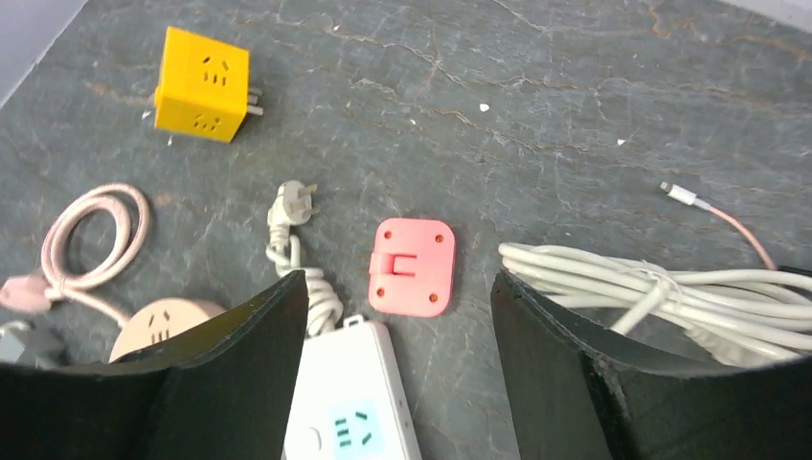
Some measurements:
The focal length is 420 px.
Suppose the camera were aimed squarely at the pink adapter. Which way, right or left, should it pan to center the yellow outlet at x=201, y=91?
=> Left
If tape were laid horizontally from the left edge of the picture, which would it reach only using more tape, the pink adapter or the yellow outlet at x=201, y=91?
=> The pink adapter
